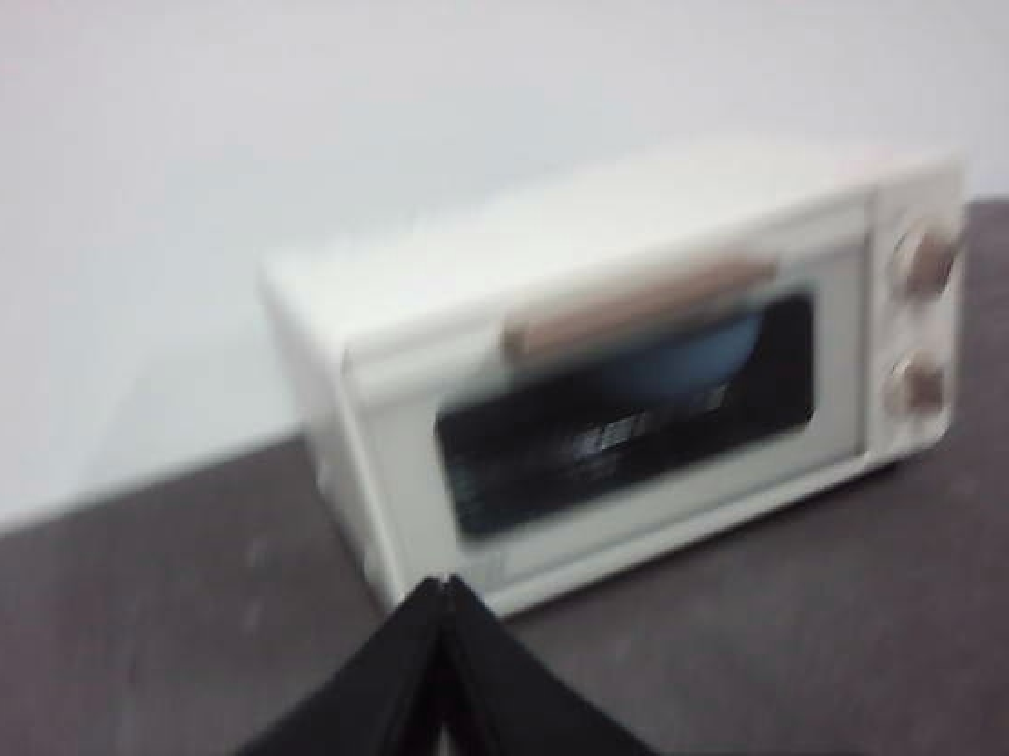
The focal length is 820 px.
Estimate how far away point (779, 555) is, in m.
0.493
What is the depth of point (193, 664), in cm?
50.7
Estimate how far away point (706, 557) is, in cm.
50.4
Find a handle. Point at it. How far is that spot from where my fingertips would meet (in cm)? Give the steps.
Where the fingertips would meet: at (447, 635), depth ≈ 12.3 cm
Handle: at (529, 337), depth ≈ 36.9 cm
Ahead = object depth - fingertip depth = 36.9 - 12.3 = 24.6 cm
Right of the fingertips ≈ 3.9 cm
Down from the fingertips ≈ -7.5 cm
Total distance = sqrt(ahead^2 + right^2 + down^2) = sqrt(24.6^2 + 3.9^2 + (-7.5)^2) = 26.0 cm
